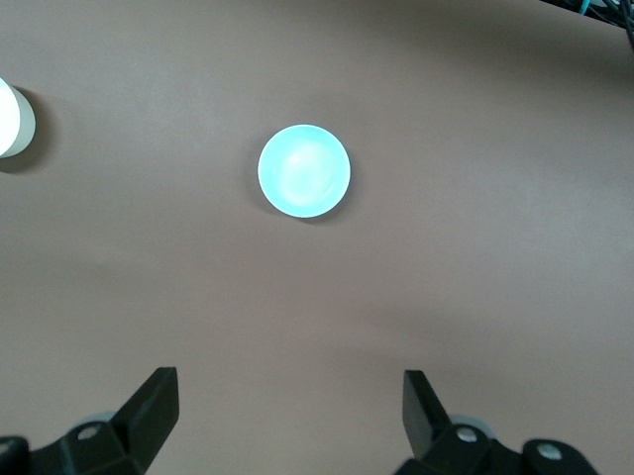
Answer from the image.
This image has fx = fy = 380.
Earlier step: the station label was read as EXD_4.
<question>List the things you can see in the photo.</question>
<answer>Light blue round bowl, white object, gripper fingers, cables</answer>
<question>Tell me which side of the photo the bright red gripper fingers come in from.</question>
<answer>The gripper fingers are black, and come from the bottom.</answer>
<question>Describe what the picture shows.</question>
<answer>A light blue round bowl sits on a plain greyish-beige surface, with a white object at the left edge, dark cables in the top right corner and two black gripper fingers at the bottom.</answer>
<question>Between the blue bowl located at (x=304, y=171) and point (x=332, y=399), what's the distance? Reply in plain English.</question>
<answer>Best guess: 33.8 cm.</answer>
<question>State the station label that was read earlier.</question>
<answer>The station label read earlier was EXD_4.</answer>
